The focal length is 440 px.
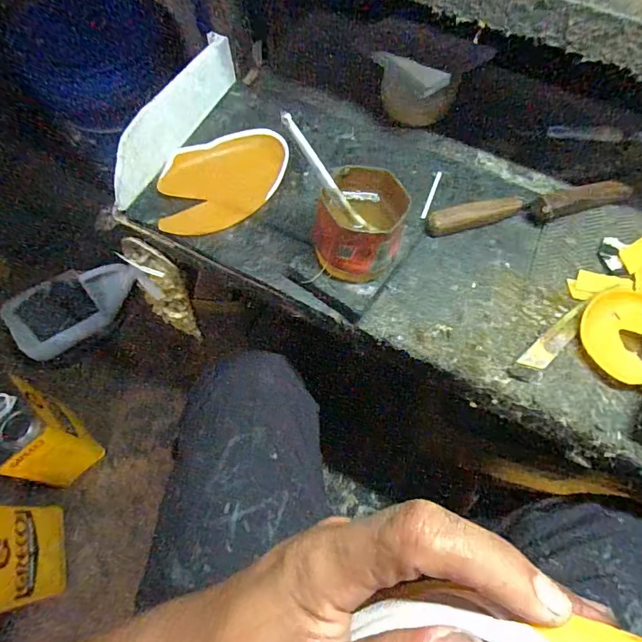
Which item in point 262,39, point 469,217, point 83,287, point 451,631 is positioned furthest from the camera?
point 83,287

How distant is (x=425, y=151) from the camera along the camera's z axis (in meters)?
0.522

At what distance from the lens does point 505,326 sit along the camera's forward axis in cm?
42.9

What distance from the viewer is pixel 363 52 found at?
52.5 cm

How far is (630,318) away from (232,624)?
423 millimetres

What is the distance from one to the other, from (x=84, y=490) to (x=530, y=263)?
97.5cm

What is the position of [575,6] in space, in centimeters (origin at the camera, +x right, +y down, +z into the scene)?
(19.9, -24.6, 33.7)

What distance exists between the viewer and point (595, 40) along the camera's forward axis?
13.74 inches

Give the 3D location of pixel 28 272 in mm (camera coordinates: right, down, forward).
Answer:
(-556, -93, 844)

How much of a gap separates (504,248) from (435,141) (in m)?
0.166

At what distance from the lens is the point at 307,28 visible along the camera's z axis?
1.710 feet

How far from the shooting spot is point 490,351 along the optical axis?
415mm

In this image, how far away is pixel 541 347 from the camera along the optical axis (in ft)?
1.337

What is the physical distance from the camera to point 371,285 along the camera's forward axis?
432 millimetres

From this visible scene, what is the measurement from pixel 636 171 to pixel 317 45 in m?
0.421

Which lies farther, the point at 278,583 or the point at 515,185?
the point at 515,185

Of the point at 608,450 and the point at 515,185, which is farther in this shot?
the point at 515,185

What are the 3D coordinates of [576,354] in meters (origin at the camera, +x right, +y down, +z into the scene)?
(0.241, 0.031, 0.410)

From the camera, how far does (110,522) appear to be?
3.185 feet

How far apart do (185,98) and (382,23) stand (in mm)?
243

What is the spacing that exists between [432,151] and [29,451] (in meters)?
0.805

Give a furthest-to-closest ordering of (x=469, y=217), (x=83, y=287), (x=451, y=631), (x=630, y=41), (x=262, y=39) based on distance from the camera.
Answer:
(x=83, y=287), (x=262, y=39), (x=469, y=217), (x=630, y=41), (x=451, y=631)

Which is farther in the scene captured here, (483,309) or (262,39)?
(262,39)
